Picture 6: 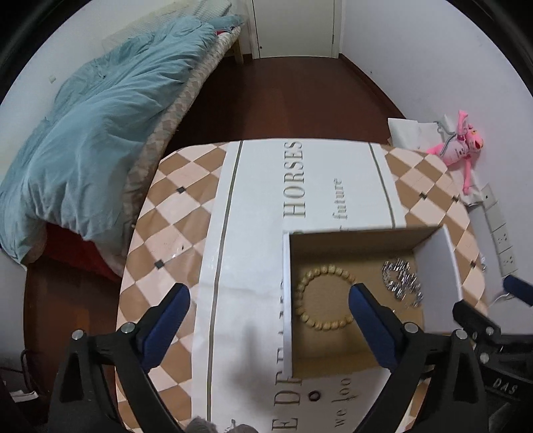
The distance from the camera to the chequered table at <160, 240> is 25.8 cm.
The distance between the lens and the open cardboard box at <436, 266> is 16.8 cm.
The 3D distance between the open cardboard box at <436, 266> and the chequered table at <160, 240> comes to 35.4 cm.
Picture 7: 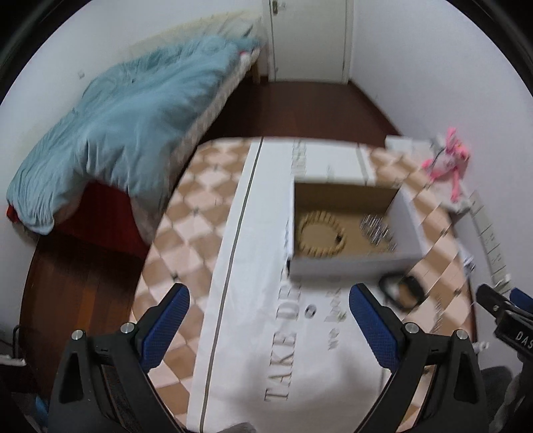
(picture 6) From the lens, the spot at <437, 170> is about 27.8 cm away.
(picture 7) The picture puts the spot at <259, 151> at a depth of 42.9 cm.
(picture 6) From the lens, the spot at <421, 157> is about 29.4 cm away.
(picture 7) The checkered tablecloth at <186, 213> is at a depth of 34.6 cm.
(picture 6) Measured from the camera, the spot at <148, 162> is 38.3 cm away.
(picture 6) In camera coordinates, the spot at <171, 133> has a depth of 45.2 cm.
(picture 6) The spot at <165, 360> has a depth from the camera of 18.5 cm.
